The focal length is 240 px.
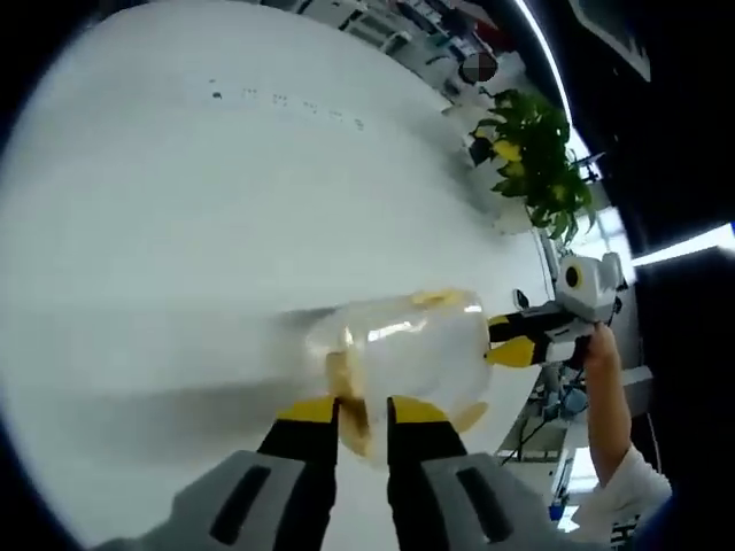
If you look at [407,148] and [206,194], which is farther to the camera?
[407,148]

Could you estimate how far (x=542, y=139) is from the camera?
0.304 meters

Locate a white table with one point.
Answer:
[207,206]

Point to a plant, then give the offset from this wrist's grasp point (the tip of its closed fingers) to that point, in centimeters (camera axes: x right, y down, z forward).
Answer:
(534, 162), offset (33.8, -29.2, 21.9)

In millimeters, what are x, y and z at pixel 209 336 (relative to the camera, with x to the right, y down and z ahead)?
(-105, 35, 138)

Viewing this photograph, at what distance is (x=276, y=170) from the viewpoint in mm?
202

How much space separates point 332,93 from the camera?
0.291 metres

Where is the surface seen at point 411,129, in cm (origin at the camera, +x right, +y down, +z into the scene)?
(9.9, -32.3, 42.0)

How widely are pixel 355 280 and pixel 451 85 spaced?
4.195 ft

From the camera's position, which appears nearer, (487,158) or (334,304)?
(334,304)

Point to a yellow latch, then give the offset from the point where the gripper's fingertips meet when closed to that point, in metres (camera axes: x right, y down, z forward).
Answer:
[350,402], offset (-0.004, 0.008, -0.014)

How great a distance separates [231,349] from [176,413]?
6.5cm

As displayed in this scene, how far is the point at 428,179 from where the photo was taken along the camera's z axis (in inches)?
15.34

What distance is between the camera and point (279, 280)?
0.598 ft

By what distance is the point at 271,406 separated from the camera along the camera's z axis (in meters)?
0.151

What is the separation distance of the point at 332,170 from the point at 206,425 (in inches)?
10.52

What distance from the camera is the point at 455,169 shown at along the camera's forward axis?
0.501 meters

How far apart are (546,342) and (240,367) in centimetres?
26.1

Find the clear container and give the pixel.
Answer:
(402, 356)

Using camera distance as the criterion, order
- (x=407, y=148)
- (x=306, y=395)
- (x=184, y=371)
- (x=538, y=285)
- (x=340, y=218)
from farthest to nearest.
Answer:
(x=538, y=285)
(x=407, y=148)
(x=340, y=218)
(x=306, y=395)
(x=184, y=371)

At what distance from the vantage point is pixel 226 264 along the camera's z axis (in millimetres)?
158
